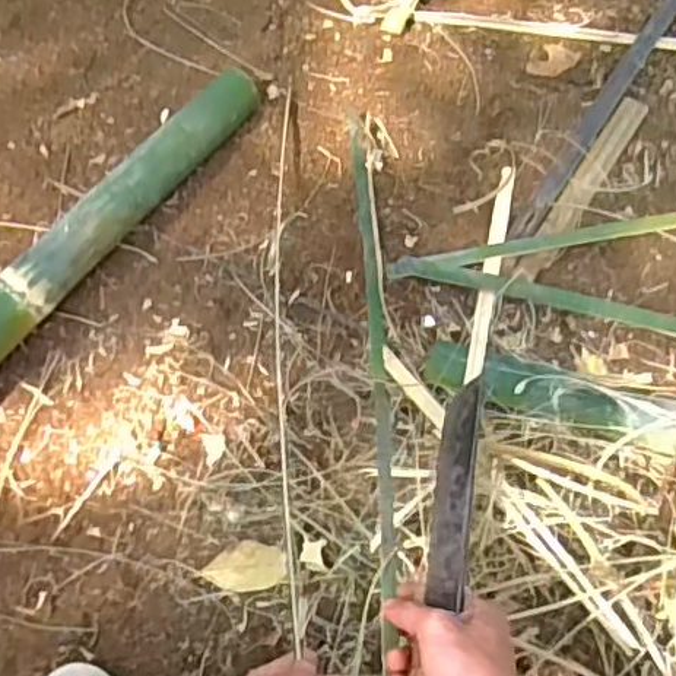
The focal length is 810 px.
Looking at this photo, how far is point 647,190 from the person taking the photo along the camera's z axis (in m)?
0.862

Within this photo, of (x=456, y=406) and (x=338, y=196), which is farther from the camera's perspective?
(x=338, y=196)

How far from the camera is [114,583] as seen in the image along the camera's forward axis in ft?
2.316

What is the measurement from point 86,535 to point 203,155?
1.319ft

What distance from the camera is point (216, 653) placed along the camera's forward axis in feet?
2.206

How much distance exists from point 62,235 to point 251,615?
389 millimetres

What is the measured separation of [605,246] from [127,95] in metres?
0.569

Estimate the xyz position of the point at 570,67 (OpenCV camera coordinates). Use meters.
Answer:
(0.263, -0.306, 0.907)

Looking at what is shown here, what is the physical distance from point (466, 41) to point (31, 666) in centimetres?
77.4

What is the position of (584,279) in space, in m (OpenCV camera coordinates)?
(0.254, -0.060, 0.834)

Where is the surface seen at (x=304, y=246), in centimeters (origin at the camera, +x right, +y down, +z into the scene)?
(-3.5, -9.7, 85.0)

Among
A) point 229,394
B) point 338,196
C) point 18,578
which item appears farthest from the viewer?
point 338,196

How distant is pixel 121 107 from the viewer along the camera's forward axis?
94.2cm

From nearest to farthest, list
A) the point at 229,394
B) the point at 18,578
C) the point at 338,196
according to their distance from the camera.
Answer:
the point at 18,578
the point at 229,394
the point at 338,196

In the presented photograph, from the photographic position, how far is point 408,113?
0.904 m

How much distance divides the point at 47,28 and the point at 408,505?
73.6 centimetres

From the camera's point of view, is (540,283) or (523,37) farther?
(523,37)

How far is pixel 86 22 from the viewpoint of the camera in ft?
3.284

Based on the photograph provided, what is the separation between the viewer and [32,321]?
2.502 ft

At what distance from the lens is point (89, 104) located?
0.946 meters

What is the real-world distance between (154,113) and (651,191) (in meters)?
0.563

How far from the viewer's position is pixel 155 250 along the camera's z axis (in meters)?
0.843
